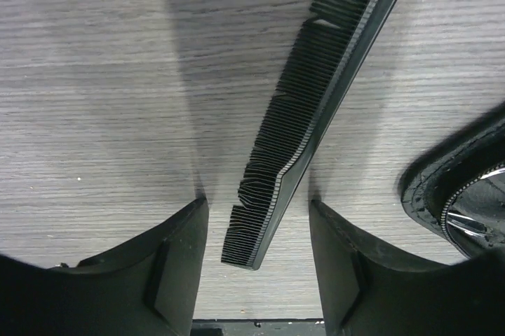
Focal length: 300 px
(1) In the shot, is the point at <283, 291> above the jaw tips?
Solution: No.
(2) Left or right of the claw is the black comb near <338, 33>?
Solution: For the black comb near <338, 33>, it's right.
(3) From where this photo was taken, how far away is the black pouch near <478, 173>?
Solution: Somewhere near 111 millimetres.
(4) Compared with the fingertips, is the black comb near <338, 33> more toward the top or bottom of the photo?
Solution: The black comb near <338, 33> is nearer the top of the photo than the fingertips.
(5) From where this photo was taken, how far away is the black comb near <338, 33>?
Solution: Around 91 millimetres.
